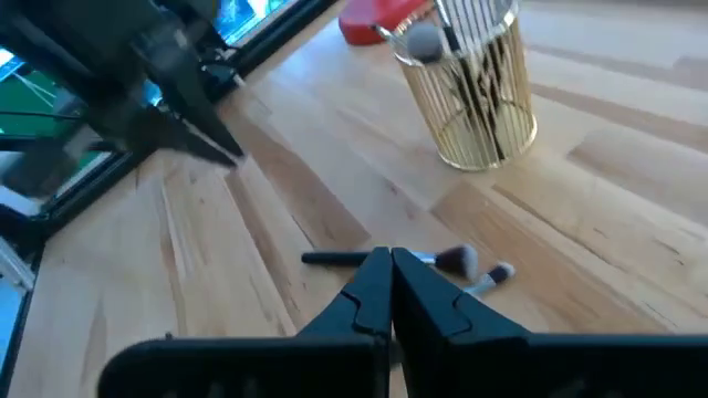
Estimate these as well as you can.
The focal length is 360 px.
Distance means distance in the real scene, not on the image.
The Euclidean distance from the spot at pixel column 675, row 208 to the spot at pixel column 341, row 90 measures 34 cm.
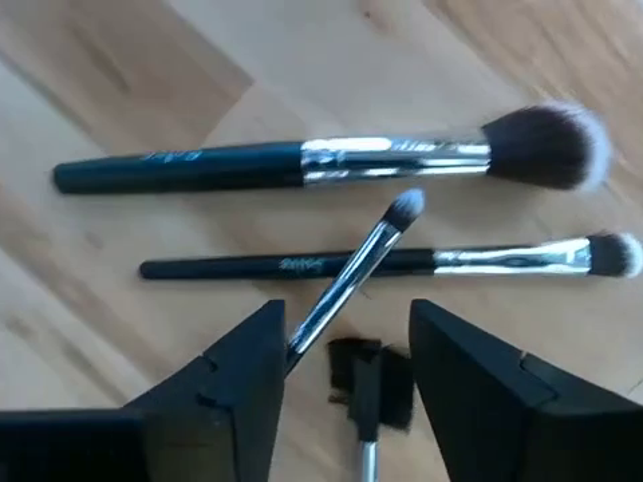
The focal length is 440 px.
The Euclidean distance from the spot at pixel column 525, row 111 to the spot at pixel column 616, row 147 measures 3 cm.
